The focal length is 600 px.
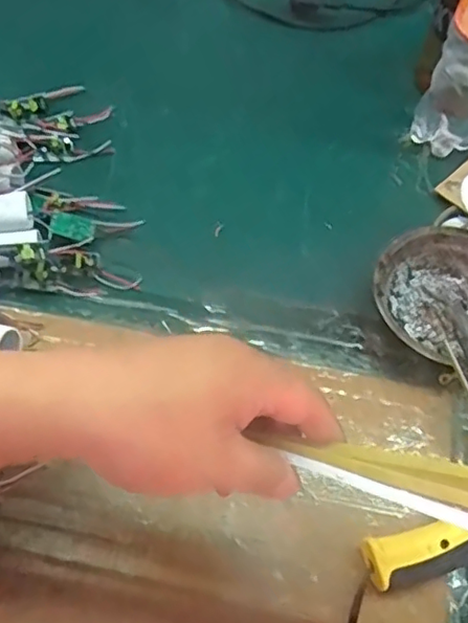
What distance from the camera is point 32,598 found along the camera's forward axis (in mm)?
372

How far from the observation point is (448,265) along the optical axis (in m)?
0.516

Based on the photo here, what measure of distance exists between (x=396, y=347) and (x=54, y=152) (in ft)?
1.152

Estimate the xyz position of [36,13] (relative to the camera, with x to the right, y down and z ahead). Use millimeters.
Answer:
(-297, -444, 941)

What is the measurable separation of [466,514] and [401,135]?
43.1 centimetres

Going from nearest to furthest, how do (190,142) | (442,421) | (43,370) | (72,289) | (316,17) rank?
(43,370) < (442,421) < (72,289) < (190,142) < (316,17)

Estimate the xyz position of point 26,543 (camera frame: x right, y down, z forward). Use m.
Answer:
(-0.138, 0.155, 0.387)

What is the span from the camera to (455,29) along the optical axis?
52.7 centimetres

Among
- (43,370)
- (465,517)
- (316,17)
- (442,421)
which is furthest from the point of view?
(316,17)

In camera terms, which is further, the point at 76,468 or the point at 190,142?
the point at 190,142

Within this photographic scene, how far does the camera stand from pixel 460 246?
1.657 feet

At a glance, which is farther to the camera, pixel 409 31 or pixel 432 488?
pixel 409 31

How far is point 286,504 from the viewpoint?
0.431m

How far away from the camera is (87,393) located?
0.245 meters

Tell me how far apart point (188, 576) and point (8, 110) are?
43.0 centimetres

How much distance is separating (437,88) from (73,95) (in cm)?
34.8

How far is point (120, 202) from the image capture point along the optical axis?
0.547 metres

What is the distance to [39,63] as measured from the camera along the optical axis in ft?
3.323

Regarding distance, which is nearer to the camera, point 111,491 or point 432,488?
point 432,488

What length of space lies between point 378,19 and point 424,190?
0.244m

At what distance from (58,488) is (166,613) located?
0.112 meters

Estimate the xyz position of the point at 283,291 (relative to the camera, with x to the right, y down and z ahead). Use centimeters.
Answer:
(4.2, -1.5, 51.3)

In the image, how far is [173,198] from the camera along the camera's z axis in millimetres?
563
